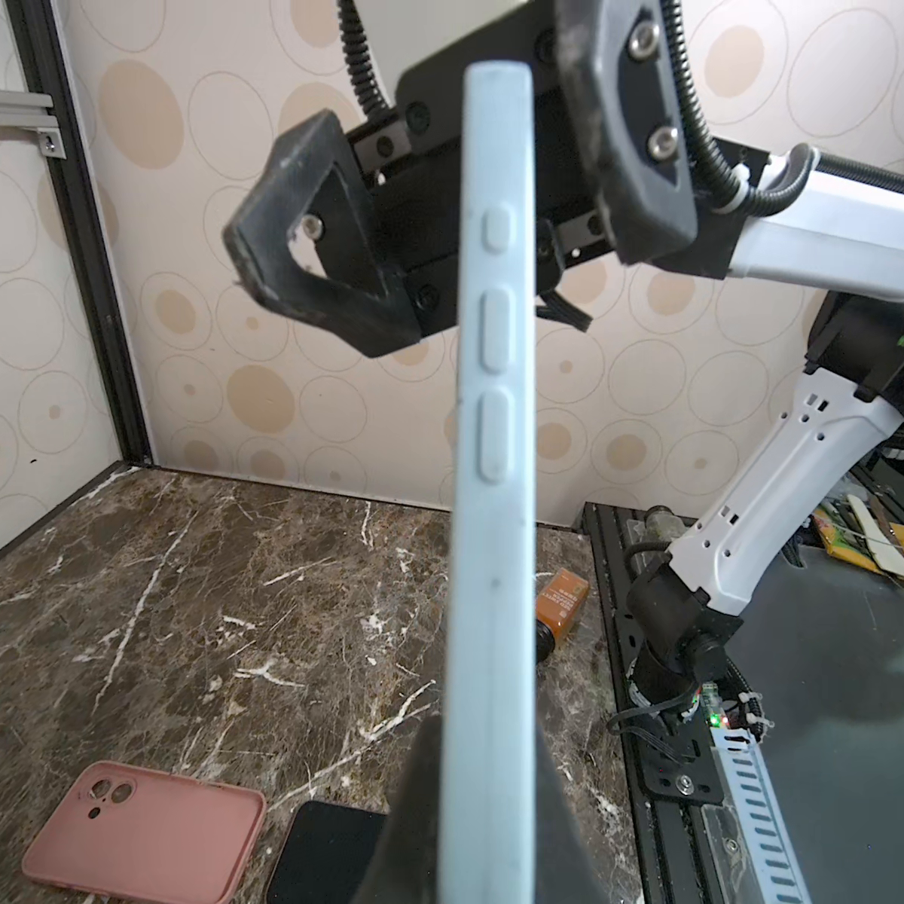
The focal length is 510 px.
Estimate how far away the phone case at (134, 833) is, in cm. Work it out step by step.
Actual size ~ 15.5 cm
Edge pixels: (50, 817), (249, 856)
Size in pixels = sqrt((249 - 50)**2 + (856 - 817)**2) = 203 px
Depth = focal length * actual size / size in pixels = 510 * 15.5 / 203 = 38.9 cm
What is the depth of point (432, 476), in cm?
80.4
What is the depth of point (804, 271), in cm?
28.9
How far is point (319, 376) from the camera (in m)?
0.746
